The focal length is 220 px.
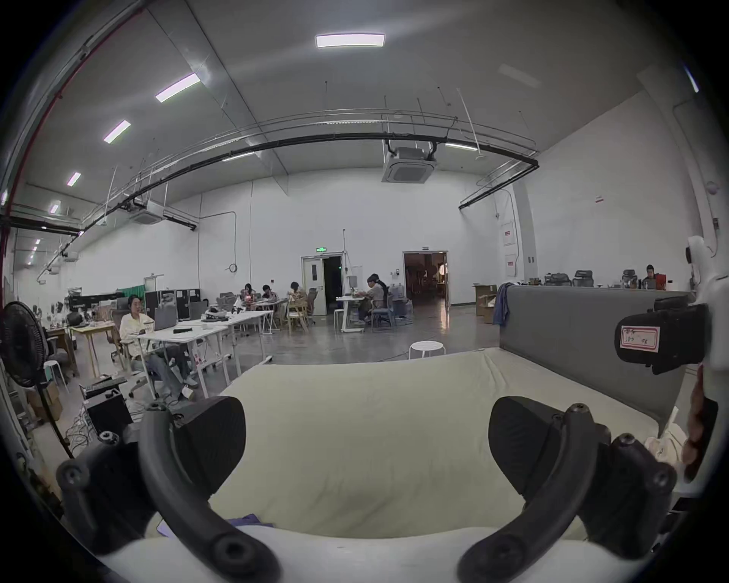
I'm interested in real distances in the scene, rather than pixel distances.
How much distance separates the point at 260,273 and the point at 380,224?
462.0 centimetres

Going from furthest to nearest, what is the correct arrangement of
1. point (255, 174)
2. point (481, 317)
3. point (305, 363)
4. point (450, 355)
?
point (255, 174) → point (481, 317) → point (305, 363) → point (450, 355)

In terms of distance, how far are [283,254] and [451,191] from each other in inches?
263.83

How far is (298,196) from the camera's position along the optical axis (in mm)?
7157

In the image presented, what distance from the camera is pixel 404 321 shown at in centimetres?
573.6

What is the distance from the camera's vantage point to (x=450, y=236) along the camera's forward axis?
7.467 m

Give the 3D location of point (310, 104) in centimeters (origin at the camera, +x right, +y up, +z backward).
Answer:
(-121.1, 419.3, -354.7)

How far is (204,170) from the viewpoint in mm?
5347

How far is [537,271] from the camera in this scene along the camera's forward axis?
6340 millimetres

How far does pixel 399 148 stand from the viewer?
11.590ft

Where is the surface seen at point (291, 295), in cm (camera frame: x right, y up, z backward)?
(-203.9, -10.4, -574.7)

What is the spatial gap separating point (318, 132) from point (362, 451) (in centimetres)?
642.5

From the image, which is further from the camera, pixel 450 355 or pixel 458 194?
pixel 458 194

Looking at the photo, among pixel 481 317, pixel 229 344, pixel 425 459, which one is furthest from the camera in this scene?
pixel 481 317

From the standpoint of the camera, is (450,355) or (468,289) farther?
(468,289)

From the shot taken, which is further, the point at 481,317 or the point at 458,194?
the point at 458,194

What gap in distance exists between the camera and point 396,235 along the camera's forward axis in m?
7.374

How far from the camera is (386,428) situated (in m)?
0.765

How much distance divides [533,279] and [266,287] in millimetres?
7681

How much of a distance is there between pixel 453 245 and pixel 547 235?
11.843 feet

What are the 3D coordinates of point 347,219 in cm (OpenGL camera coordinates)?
(-60.5, 254.0, -727.9)

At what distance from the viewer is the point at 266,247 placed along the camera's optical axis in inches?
281.61

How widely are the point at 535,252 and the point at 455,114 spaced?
5.611 meters
